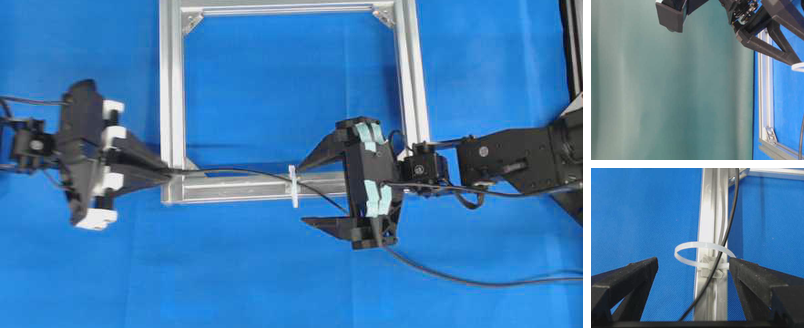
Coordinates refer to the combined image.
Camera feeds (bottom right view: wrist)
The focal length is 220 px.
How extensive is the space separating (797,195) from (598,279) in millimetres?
258

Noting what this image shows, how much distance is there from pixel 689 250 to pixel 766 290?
14.4cm

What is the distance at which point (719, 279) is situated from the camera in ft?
0.633

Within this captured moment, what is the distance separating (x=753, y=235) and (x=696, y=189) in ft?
0.296

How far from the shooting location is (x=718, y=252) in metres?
0.204

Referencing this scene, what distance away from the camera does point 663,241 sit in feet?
0.782

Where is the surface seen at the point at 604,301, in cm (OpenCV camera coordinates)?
(-3.6, 2.0, 8.6)

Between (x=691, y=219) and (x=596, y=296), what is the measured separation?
17.8cm

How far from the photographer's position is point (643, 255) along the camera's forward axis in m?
0.231

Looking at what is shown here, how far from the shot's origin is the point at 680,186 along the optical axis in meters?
0.271

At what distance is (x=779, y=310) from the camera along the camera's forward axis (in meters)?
0.087

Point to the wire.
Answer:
(725,239)

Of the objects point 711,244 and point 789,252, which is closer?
point 711,244

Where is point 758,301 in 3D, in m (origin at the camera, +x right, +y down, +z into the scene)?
(0.036, 0.029, 0.124)

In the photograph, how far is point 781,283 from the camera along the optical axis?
0.097m

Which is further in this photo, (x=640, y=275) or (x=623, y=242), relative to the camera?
(x=623, y=242)

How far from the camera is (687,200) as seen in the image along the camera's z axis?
26.2cm

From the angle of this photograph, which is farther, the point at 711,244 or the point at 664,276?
the point at 664,276
